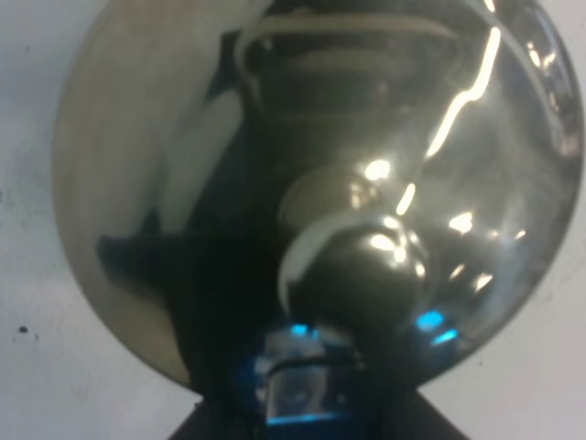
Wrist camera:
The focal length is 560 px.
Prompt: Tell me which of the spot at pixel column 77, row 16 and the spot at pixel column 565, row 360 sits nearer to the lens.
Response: The spot at pixel column 77, row 16.

